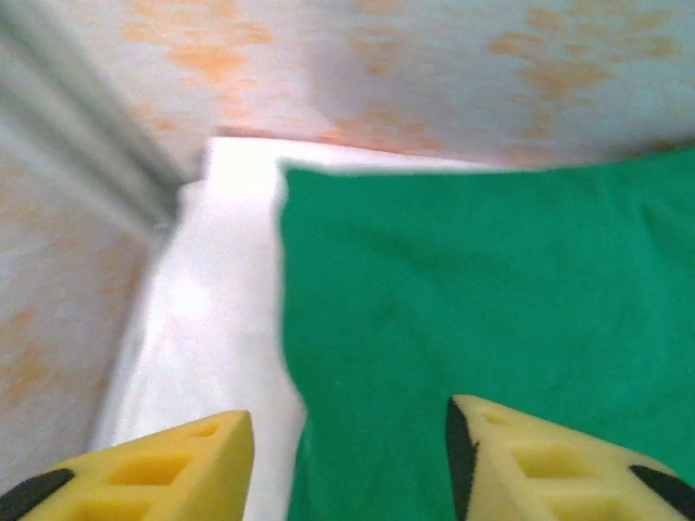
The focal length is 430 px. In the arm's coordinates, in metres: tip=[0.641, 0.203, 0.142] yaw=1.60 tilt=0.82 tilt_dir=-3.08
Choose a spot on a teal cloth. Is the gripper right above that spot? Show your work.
Teal cloth: at (534, 293)
Going straight down, the gripper lands at: (358, 422)
Error right in the picture ≈ 0.082 m
Error up in the picture ≈ 0.054 m
Picture right, in the arm's axes = (cos(yaw), sin(yaw)) = (cos(1.60), sin(1.60)) = (-0.029, 1.000)
Picture up, in the arm's axes = (-sin(yaw), cos(yaw)) = (-1.000, -0.029)
Move = error right × picture right + error up × picture up = 0.082 × (-0.029, 1.000) + 0.054 × (-1.000, -0.029) = (-0.056, 0.080) m
Goal = tip + move = (0.641, 0.203) + (-0.056, 0.080) = (0.585, 0.283) m
Length of the move = √((-0.056)² + 0.080²) = 0.098 m
Lined up (within 0.02 m)? 0.098 ≥ 0.02, so no
